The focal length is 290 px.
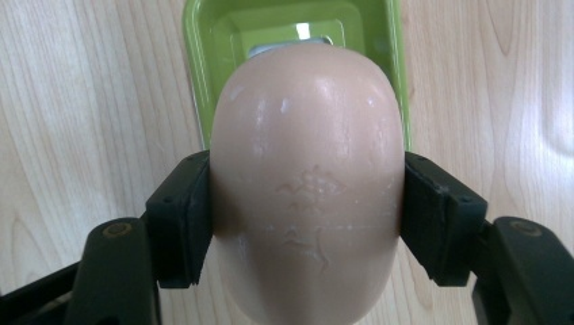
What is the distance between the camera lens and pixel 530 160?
17.6 centimetres

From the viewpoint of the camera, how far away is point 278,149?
7.5 cm

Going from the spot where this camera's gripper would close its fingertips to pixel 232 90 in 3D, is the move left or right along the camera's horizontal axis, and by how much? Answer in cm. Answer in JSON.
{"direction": "left", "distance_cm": 2.4}

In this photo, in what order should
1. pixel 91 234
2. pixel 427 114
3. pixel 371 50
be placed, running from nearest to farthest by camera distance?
pixel 91 234, pixel 371 50, pixel 427 114

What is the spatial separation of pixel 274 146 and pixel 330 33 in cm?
10.4

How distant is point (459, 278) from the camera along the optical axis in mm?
76

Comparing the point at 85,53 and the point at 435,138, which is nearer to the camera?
the point at 85,53

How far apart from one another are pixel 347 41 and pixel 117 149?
0.13 meters

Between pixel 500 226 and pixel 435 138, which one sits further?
pixel 435 138

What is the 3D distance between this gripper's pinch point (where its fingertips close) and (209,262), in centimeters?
8.9

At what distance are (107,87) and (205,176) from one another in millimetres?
101

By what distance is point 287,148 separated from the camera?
0.07 metres

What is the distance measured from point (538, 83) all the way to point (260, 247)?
0.628 ft

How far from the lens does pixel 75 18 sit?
0.14 m

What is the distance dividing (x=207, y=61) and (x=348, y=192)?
8.9 cm

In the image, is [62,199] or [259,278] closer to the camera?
[259,278]

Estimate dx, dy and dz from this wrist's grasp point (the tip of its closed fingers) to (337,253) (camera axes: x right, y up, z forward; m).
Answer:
(0.005, -0.017, -0.031)

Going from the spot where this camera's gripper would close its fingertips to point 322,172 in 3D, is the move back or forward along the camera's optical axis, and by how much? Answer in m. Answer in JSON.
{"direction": "back", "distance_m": 0.037}

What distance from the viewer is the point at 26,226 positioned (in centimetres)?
15.4

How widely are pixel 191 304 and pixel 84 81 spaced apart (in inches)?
5.22

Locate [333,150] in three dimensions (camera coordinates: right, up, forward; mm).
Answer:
(12, 3, 75)

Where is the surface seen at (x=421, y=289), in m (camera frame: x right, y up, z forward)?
(0.084, -0.078, 0.180)

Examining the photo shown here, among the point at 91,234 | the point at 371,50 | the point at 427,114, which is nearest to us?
the point at 91,234

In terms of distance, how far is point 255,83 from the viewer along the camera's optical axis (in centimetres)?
7.8

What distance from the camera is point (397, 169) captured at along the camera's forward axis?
85 millimetres

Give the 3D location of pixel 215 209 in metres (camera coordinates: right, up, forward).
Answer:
(-0.021, -0.014, 0.089)

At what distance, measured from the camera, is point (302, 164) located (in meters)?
0.07
